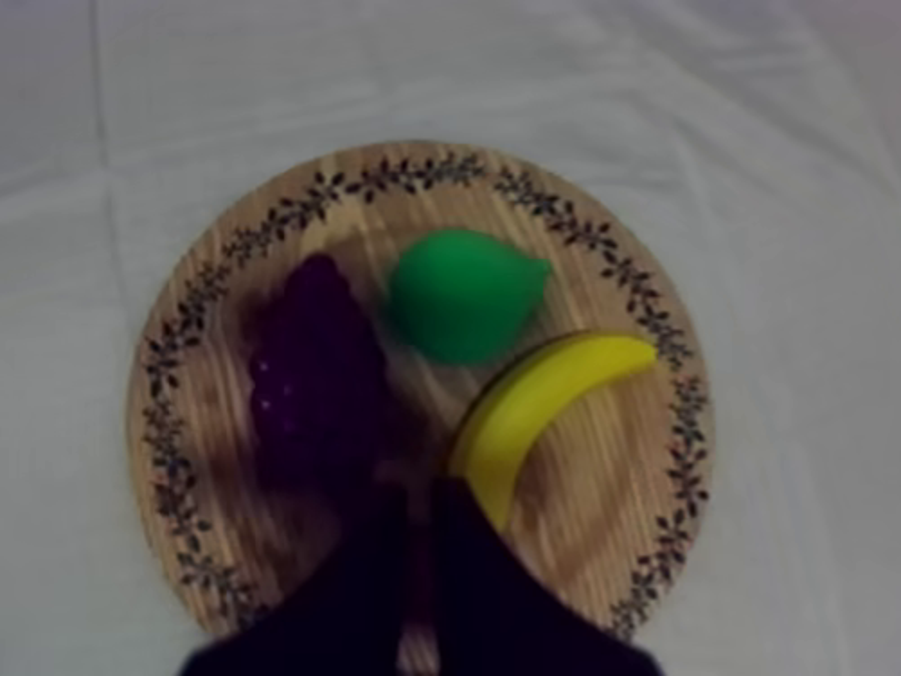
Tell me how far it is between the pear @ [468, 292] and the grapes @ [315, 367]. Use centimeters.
Straight line: 7.5 cm.

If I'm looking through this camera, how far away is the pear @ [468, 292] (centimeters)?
The camera is 31.2 cm from the pear @ [468, 292].

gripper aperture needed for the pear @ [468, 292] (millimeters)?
Around 68 mm, I'd say.

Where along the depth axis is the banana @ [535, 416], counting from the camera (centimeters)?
Close to 32.3 cm.

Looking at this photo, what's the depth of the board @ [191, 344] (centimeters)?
Around 33.2 cm.

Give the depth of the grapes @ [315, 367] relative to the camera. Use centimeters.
Roughly 30.1 cm.

